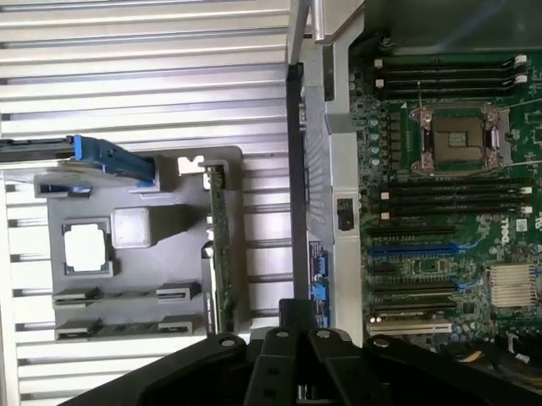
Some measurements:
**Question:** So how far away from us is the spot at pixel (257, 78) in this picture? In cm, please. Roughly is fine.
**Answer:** Close to 38 centimetres.

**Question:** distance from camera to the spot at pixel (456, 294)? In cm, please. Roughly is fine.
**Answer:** I'd estimate 36 centimetres.

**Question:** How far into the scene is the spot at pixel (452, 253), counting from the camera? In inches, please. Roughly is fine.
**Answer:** Somewhere near 14 inches.

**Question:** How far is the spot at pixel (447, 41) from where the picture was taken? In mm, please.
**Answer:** Around 332 millimetres.

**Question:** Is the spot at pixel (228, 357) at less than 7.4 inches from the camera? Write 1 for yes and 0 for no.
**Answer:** 1

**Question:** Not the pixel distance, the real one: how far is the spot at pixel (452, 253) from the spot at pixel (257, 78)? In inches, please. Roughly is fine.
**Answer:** Roughly 11 inches in a straight line.

